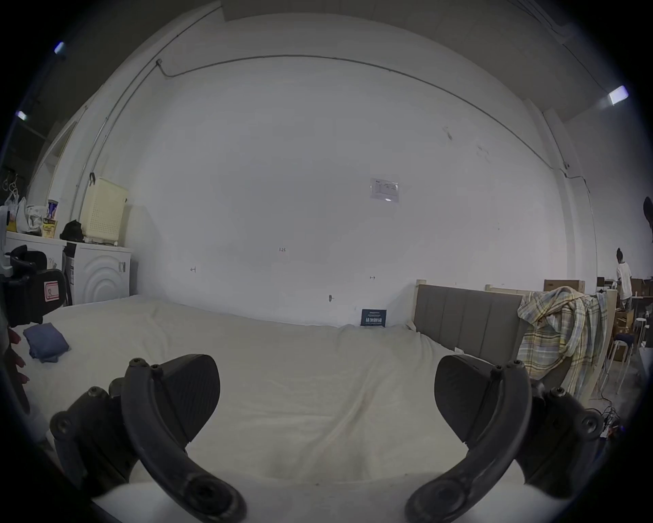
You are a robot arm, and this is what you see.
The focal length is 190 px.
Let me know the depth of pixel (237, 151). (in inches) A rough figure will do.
Estimated at 48 in.
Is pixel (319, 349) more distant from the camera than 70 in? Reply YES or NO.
NO
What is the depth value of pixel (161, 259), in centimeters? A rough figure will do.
Estimated at 114 cm.
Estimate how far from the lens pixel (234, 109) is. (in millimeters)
About 1240 mm.
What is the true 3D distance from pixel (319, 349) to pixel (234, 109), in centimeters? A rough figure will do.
Roughly 196 cm in a straight line.
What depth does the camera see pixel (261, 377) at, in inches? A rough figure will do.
Pixel (261, 377) sits about 19 in away.
